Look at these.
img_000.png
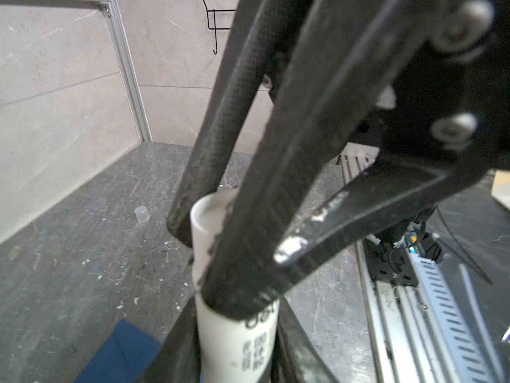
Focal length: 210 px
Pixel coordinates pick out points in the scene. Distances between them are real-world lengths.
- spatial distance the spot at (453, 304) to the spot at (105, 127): 91.2cm
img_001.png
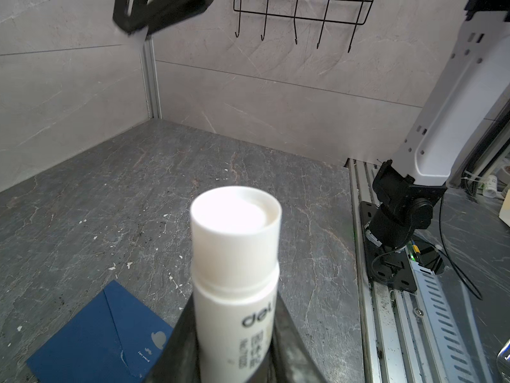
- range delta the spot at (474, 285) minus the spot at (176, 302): 10.4cm
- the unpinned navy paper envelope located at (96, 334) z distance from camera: 25.7cm
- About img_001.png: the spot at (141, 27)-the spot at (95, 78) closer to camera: the spot at (141, 27)
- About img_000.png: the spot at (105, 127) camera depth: 64.8cm
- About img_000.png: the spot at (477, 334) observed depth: 33.7cm
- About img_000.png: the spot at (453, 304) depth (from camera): 36.6cm
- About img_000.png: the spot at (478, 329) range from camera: 34.1cm
